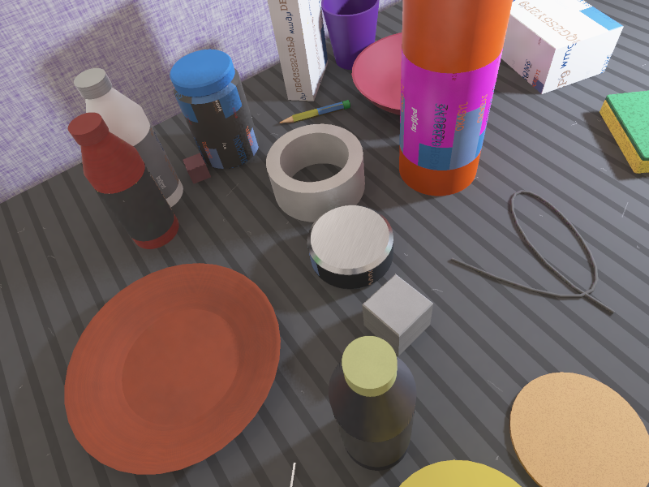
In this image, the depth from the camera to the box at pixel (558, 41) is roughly 55.0 centimetres.
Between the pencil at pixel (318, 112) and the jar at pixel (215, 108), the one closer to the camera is the jar.
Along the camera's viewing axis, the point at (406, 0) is 37.3 centimetres out.
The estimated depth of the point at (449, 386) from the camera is 39.3 centimetres.
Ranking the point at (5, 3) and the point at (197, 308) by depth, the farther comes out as the point at (5, 3).
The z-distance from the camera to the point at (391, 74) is 64.4 centimetres.
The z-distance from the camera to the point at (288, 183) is 48.6 centimetres.
